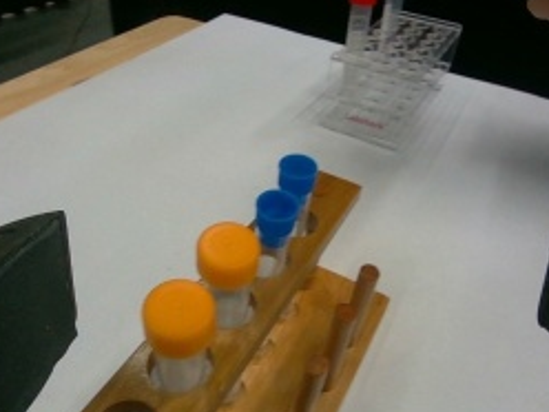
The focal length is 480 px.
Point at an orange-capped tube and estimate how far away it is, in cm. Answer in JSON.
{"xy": [178, 313], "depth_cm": 13.4}
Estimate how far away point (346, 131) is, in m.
0.46
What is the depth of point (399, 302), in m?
0.31
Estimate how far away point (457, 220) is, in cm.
37.2
